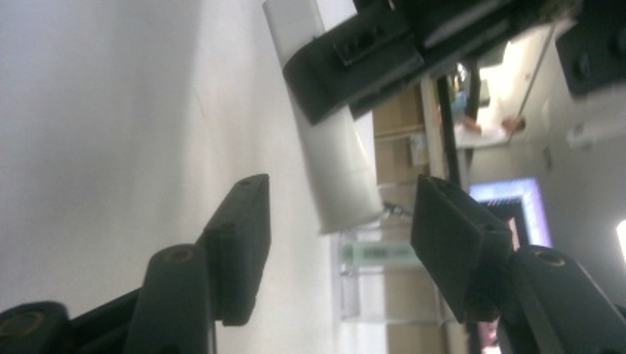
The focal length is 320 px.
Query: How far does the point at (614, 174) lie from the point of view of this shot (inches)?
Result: It's about 103.9 inches away.
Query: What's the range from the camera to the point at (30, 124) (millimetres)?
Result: Depth: 91 millimetres.
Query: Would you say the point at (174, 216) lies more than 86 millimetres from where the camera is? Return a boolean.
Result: true
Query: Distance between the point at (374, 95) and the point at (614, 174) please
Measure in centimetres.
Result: roughly 353.0 centimetres
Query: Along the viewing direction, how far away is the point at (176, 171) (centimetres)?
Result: About 13.8 centimetres from the camera.
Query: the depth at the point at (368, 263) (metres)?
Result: Somewhere near 0.299 metres.
